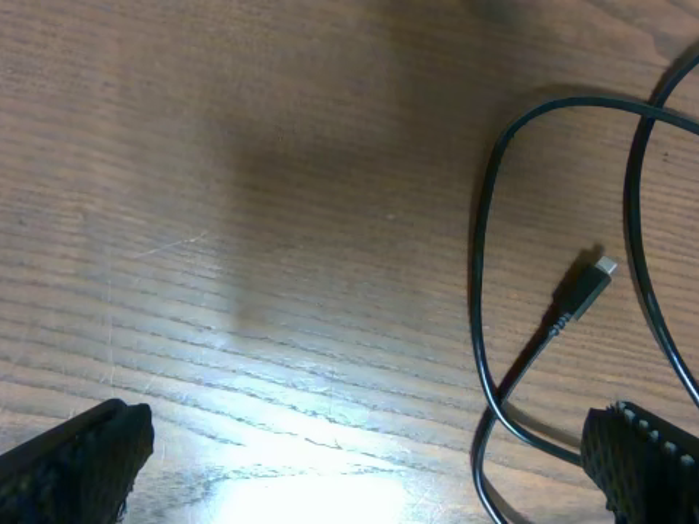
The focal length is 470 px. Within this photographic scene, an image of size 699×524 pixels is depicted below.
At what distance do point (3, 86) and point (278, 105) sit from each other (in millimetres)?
97

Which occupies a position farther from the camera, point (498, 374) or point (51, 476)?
point (498, 374)

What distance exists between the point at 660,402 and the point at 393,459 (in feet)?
0.375

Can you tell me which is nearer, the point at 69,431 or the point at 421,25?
the point at 69,431

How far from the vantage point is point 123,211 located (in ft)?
0.577

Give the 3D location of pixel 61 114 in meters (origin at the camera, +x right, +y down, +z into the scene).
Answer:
(-0.103, -0.053, 0.173)

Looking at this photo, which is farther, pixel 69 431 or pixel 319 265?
pixel 319 265

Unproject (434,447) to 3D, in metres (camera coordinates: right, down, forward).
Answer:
(0.034, 0.074, 0.186)

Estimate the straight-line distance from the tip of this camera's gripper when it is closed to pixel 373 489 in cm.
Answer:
10.6

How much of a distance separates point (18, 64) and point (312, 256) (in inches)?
4.90

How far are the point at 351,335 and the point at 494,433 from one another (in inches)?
2.77

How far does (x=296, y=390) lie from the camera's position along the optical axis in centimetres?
18.2

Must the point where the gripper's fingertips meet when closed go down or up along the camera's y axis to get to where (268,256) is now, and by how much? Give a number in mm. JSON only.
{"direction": "up", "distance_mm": 36}

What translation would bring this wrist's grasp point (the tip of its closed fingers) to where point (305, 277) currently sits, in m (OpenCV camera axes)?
(-0.020, -0.028, 0.085)

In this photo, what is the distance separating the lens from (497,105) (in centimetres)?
18.2

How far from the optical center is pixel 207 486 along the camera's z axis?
0.182 metres

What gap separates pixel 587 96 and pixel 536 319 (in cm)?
8.9

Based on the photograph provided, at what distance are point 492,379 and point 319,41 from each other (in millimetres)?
146

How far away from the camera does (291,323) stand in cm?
18.1

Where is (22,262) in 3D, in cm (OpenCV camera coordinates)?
(-11.8, 0.0, 17.5)

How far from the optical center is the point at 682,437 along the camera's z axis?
0.242 feet

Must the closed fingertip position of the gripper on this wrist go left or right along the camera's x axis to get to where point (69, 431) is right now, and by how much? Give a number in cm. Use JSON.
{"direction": "left", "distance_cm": 5.0}

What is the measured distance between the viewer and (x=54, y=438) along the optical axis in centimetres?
7.6

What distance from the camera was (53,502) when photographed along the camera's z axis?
7.4 centimetres

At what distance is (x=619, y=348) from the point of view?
0.188 meters
